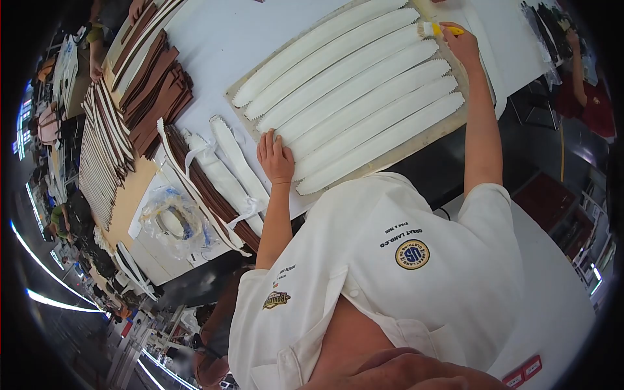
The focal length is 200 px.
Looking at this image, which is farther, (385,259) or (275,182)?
(275,182)

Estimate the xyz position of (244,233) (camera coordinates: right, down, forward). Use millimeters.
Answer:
(-244, 151, 631)

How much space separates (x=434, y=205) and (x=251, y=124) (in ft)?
3.041

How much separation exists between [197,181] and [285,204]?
11.71 inches

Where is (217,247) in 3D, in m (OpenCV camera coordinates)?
(-0.423, 0.252, 0.750)

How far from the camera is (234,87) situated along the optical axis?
1.538 feet

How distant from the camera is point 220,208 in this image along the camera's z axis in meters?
0.594

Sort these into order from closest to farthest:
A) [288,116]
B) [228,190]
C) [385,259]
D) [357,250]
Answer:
1. [385,259]
2. [357,250]
3. [288,116]
4. [228,190]

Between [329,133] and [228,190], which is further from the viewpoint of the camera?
[228,190]

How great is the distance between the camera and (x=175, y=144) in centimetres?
49.9

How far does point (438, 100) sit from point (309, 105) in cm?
35.9

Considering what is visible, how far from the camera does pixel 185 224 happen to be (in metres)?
0.658

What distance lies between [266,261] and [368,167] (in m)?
0.363

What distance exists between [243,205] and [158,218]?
1.422 ft

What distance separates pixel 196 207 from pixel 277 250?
1.271 feet

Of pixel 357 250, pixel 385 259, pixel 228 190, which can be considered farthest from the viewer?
pixel 228 190

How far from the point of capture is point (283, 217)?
19.98 inches

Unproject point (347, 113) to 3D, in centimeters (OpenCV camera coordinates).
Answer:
(7.9, -19.6, 49.1)

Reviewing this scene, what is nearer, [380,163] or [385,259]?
[385,259]

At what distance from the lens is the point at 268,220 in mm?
495

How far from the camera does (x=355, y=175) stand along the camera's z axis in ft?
1.837

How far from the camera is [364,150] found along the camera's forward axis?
0.527 meters

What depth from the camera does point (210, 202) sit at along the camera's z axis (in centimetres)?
57.8
